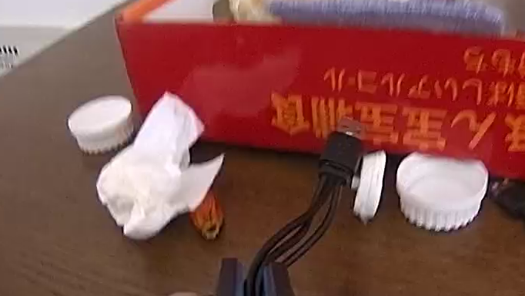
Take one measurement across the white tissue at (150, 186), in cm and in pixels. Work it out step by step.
Physical span ≈ 6.8 cm
Endpoints: (119, 225), (202, 123)
Span in the image = √((202 − 119)² + (225 − 123)²) = 132 px
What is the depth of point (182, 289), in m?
0.235
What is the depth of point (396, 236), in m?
0.241
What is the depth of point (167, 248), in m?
0.258
